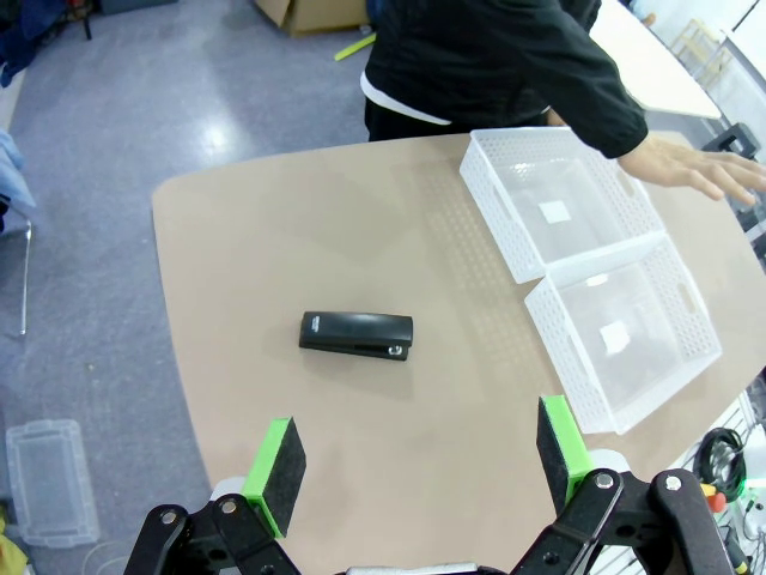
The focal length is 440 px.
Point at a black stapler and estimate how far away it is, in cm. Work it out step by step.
Pixel: (356, 334)
Edge pixels: (301, 328), (412, 339)
Apparent size = √((412 − 301)² + (339 − 328)²) = 112 px
Real size ≈ 11.2 cm
Depth = focal length × real size / apparent size = 440 × 11.2 / 112 = 44.0 cm
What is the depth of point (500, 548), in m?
0.417
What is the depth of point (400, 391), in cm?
46.6
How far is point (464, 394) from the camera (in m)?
0.482
